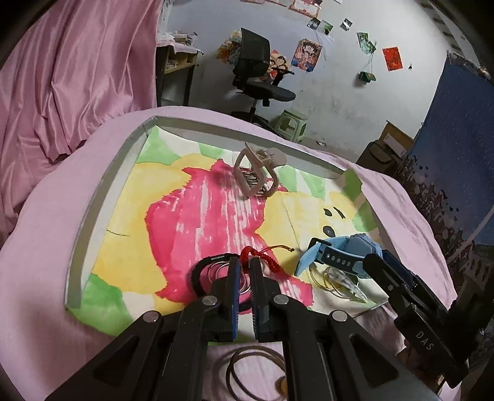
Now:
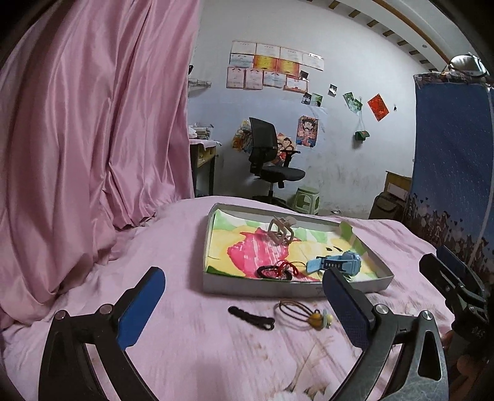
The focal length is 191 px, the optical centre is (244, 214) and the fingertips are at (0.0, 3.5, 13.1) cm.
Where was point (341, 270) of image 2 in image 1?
[351, 270]
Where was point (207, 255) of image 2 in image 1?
[106, 227]
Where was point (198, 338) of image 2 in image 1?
out of view
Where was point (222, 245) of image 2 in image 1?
[141, 200]
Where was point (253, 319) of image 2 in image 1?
out of view
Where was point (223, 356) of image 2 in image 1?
out of view
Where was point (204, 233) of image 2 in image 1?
[114, 174]
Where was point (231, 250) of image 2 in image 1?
[155, 210]
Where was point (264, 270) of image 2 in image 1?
[208, 267]
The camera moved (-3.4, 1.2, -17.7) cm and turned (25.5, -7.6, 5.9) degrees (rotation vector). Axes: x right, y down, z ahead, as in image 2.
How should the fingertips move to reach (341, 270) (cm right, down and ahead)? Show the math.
Match in image 1: (351, 270)
Lens distortion: large, but it has little effect on this depth
Without the rotation = (351, 270) rotated by (-25.5, 7.6, -5.9) degrees = (439, 379)
Parallax in y = 379 − 270 = 109 px
Pixels from centre = 379 − 214 = 165 px
Depth = (focal length × move down − pixels from centre × move ahead) / parallax = (191 × 1.2 − 165 × (-17.7)) / 109 = (229.2 − (-2920.5)) / 109 = 3149.7 / 109 = 28.9 cm
Right of the camera ≈ 16.7 cm
Down from the camera ≈ 9.5 cm
From the fingertips = (right, down, depth) − fingertips = (16.7, 9.5, 28.9) − (0.0, 3.5, 13.1) = (16.7, 6.0, 15.8) cm
Is that point where the fingertips would close? no
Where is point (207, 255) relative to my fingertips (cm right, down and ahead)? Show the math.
Match in image 1: (106, 227)
Lens distortion: too large to triangulate
Depth by eye ≈ 29.1 cm
Right of the camera ≈ -5.7 cm
Down from the camera ≈ 6.4 cm
From the fingertips = (right, down, depth) − fingertips = (-5.7, 6.4, 29.1) − (0.0, 3.5, 13.1) = (-5.7, 2.9, 16.0) cm
Is that point where the fingertips would close? no
